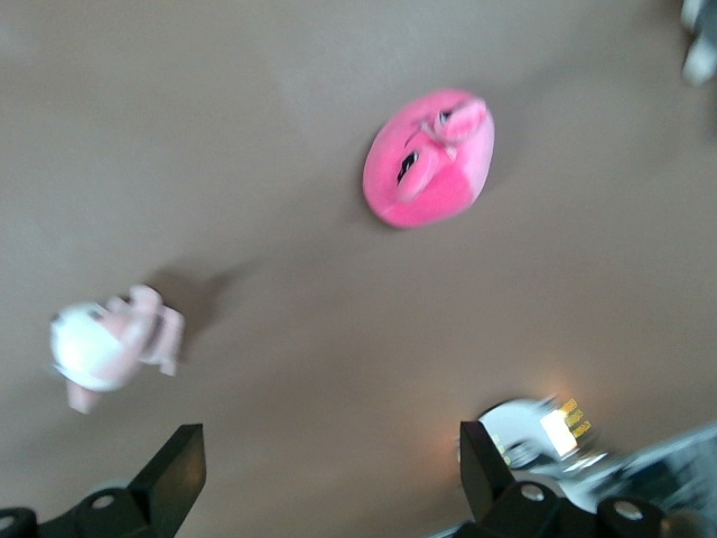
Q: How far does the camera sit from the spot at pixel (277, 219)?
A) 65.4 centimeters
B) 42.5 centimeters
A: A
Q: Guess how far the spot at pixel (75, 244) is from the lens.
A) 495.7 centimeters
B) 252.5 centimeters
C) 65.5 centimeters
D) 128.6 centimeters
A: C
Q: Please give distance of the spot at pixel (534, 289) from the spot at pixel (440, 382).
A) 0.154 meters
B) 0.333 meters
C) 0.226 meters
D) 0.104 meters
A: C
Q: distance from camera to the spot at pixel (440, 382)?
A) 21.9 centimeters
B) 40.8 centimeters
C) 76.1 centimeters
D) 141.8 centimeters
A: C
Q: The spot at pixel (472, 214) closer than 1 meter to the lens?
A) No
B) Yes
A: B
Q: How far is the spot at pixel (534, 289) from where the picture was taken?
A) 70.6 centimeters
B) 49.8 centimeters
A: A
